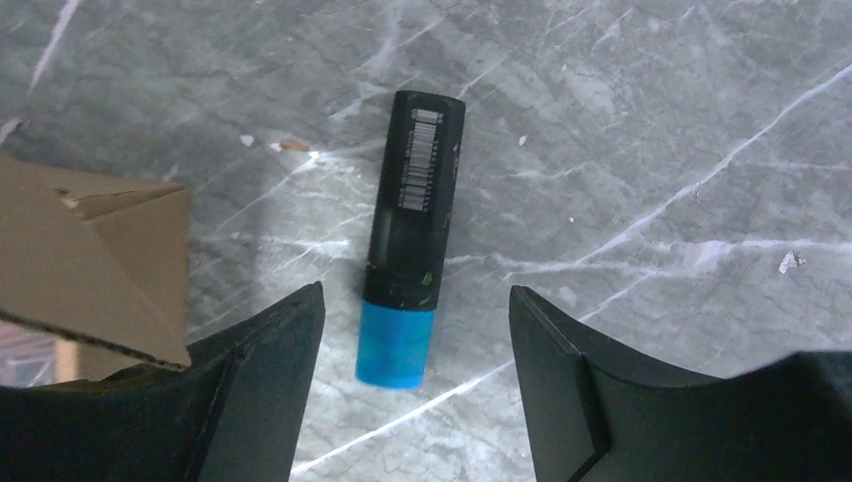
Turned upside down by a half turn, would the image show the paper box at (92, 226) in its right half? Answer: yes
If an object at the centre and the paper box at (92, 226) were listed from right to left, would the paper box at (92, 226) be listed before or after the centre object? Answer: after
